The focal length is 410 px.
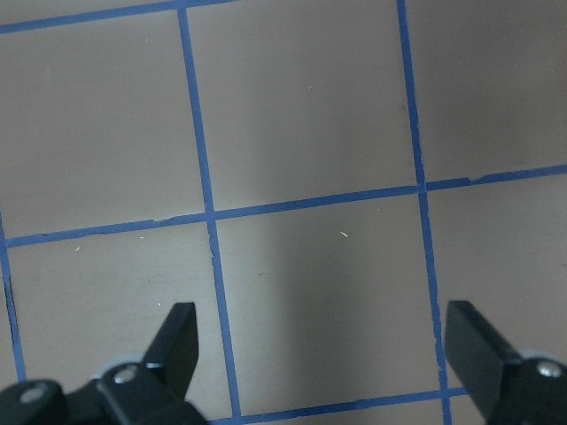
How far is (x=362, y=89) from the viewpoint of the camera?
46.6 centimetres

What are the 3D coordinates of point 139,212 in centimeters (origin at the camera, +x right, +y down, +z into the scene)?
(-17.2, 0.1, 47.1)

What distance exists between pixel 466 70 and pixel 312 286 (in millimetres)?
300

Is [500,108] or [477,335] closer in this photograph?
[477,335]

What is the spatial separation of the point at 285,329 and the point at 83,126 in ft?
1.068

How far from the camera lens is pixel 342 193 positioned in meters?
0.470

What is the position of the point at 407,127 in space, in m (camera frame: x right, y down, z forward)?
(0.131, -0.095, 0.468)

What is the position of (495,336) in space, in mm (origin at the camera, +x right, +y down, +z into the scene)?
(58, 36, 117)

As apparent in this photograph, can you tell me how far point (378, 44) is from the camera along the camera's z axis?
1.524 feet

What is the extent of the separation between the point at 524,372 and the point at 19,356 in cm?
54.2

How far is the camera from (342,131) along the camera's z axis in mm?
468

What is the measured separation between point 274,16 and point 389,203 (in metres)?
0.247

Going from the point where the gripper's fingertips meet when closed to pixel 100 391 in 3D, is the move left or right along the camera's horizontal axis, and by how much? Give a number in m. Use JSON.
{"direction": "left", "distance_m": 0.054}

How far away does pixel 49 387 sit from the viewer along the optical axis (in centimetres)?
9.5

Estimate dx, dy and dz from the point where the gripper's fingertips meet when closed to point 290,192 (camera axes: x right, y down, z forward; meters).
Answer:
(-0.012, -0.060, 0.311)

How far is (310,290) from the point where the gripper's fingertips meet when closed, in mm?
319

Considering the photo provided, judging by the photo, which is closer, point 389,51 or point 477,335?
point 477,335

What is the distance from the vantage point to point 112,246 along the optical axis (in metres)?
0.472

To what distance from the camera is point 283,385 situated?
0.478 meters

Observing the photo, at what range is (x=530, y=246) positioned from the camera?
1.552ft

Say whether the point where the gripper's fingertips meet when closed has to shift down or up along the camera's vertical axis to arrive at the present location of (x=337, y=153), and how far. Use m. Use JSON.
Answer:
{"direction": "up", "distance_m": 0.104}

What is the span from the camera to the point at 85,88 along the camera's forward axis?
18.33 inches

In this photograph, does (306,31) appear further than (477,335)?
Yes

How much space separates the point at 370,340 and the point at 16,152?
456 millimetres

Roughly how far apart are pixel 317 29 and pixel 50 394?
0.453 meters
